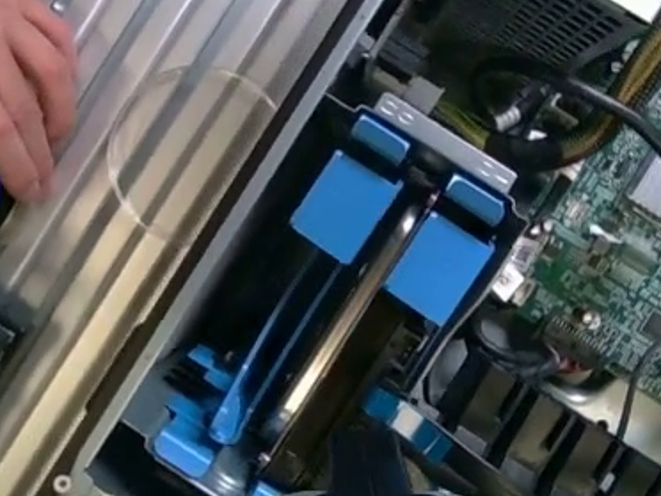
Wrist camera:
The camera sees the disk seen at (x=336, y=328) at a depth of 21.1 cm.
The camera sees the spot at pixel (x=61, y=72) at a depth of 31.8 cm.
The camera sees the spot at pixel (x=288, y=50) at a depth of 35.8 cm.
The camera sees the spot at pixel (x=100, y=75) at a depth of 36.0 cm.
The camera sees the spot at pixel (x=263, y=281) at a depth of 25.4 cm.
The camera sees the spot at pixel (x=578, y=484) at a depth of 26.7 cm.
